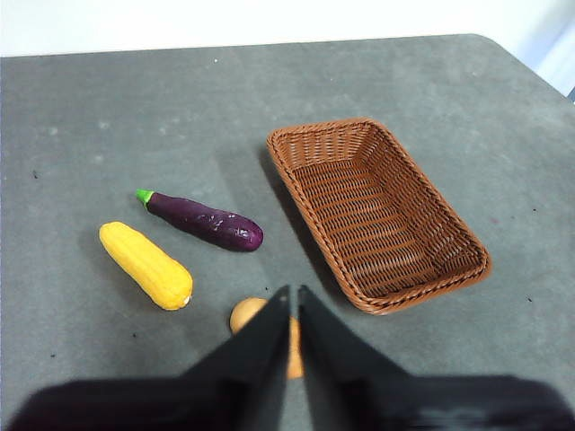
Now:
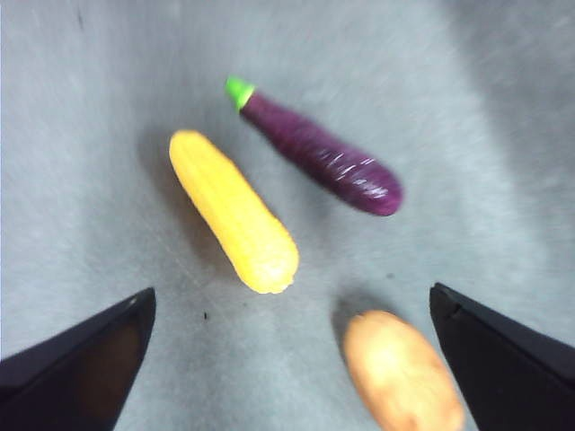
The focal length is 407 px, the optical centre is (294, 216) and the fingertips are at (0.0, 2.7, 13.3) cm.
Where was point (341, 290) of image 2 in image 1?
[231, 303]
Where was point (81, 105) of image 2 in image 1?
[38, 223]
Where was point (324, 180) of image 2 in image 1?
[208, 234]
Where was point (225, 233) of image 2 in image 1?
[140, 273]
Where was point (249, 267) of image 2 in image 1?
[157, 288]
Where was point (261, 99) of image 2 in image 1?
[159, 195]
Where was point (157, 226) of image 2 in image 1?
[95, 285]
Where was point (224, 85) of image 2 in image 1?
[135, 195]
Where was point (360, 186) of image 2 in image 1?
[230, 231]
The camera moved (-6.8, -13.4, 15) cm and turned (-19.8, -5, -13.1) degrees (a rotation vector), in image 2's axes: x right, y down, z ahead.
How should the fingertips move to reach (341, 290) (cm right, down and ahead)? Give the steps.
Same point in image 1: (231, 303)
Lens distortion: small
Corrected for the turn = (231, 303) rotated by (19.8, 5, 13.1) degrees = (266, 149)
Parallax in y = 149 − 290 = -141 px
Pixels from centre = 149 − 216 = -67 px
Depth = (focal length × move down − pixels from centre × move ahead) / parallax = (407 × (-13.4) − (-67) × 15) / (-141) = (-5453.8 − (-1005)) / (-141) = -4448.8 / (-141) = 31.6 cm
Right of the camera = (x − centre x) × depth / focal length = (341 − 294) × 31.6 / 407 = 3.6 cm
Down from the camera = (y − centre y) × depth / focal length = (290 − 216) × 31.6 / 407 = 5.7 cm
From the fingertips = (right, down, depth) − fingertips = (3.6, 5.7, 31.6) − (0.0, 2.7, 13.3) = (3.6, 3.0, 18.3) cm
Between the fingers? no
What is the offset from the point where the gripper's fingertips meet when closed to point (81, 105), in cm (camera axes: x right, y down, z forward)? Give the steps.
Same point in image 1: (38, 223)
Lens distortion: small
Corrected for the turn = (38, 223) rotated by (19.8, 5, 13.1) degrees = (89, 24)
Parallax in y = 24 − 105 = -81 px
Pixels from centre = 24 − 216 = -192 px
Depth = (focal length × move down − pixels from centre × move ahead) / parallax = (407 × (-13.4) − (-192) × 15) / (-81) = (-5453.8 − (-2880)) / (-81) = -2573.8 / (-81) = 31.8 cm
Right of the camera = (x − centre x) × depth / focal length = (81 − 294) × 31.8 / 407 = -16.6 cm
Down from the camera = (y − centre y) × depth / focal length = (105 − 216) × 31.8 / 407 = -8.7 cm
From the fingertips = (right, down, depth) − fingertips = (-16.6, -8.7, 31.8) − (0.0, 2.7, 13.3) = (-16.6, -11.4, 18.5) cm
Between the fingers? no
